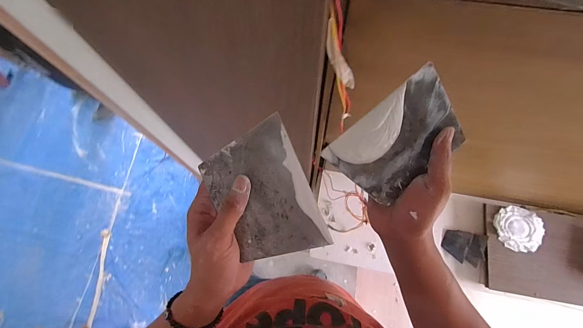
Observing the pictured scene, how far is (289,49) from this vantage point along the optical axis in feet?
1.551

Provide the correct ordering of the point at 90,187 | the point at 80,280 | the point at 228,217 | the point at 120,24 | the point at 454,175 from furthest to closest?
the point at 90,187
the point at 80,280
the point at 454,175
the point at 120,24
the point at 228,217

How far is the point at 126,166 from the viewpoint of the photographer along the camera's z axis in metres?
2.226

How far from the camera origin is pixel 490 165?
1498 mm

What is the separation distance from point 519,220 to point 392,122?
1.281 metres

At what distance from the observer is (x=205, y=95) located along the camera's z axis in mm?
683

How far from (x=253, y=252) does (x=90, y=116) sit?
2.618 metres

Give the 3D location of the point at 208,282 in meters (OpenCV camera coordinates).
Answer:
(-0.081, 0.116, 0.278)

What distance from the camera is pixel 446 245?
4.113 ft

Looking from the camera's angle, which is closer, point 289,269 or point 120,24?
point 120,24

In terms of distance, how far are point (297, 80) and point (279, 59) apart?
6.3 cm

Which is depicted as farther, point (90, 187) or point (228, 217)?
point (90, 187)

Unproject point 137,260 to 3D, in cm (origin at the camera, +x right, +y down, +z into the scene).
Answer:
(-107.8, 67.7, 199.5)

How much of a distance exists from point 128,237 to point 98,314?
50.0 centimetres

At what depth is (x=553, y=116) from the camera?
1254 millimetres

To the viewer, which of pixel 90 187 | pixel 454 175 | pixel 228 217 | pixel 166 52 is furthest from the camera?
pixel 90 187

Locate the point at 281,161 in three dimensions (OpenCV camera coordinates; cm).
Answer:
(-1.0, -0.2, 29.5)

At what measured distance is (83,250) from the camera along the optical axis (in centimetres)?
204.0

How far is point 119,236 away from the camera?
2.032 metres

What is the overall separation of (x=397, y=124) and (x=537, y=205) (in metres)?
1.465

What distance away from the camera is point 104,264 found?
6.463 feet

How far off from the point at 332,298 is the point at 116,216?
2.142m

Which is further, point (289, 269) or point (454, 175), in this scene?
point (454, 175)
